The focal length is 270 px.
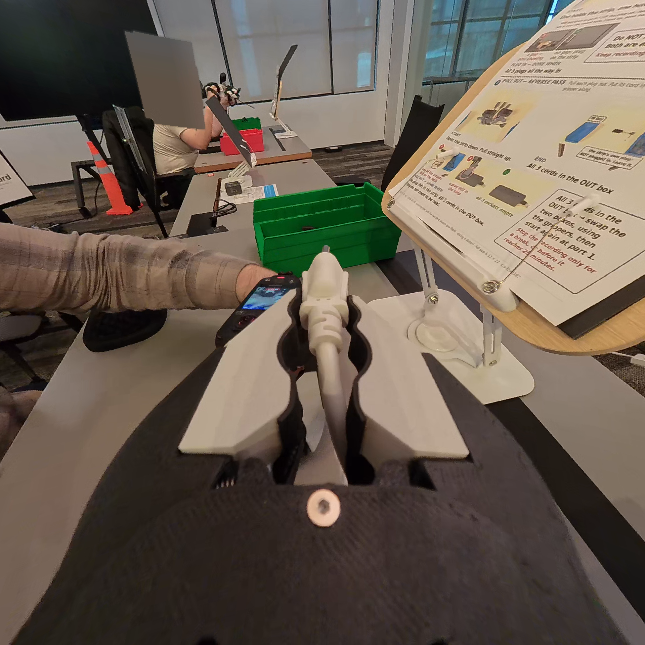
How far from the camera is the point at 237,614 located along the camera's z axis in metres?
0.038

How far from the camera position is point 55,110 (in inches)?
106.96

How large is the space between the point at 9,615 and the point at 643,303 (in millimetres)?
523

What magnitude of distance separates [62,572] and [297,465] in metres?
0.271

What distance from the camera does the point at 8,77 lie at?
250.5 centimetres

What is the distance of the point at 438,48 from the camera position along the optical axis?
4.256 meters

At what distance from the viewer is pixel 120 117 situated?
151.9 centimetres

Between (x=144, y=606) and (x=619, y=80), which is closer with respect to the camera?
(x=144, y=606)

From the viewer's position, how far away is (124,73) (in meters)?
2.668

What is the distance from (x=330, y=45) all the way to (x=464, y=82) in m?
2.197

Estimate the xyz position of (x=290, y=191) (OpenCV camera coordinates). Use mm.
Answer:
(-157, -640, 1326)

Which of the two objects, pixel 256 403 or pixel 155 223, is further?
pixel 155 223

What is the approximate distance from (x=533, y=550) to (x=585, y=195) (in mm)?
266

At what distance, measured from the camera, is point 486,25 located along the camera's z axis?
13.889 feet

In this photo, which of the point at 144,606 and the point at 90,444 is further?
the point at 90,444

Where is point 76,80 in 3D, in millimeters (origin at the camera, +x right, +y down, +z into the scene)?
(-2385, -2346, 2619)

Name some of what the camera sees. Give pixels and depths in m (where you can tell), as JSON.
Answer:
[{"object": "green bin", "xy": [324, 223]}, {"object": "instruction board", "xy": [544, 167], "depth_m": 0.238}, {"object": "white stand", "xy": [450, 345], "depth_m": 0.389}]

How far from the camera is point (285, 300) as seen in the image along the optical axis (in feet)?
0.401
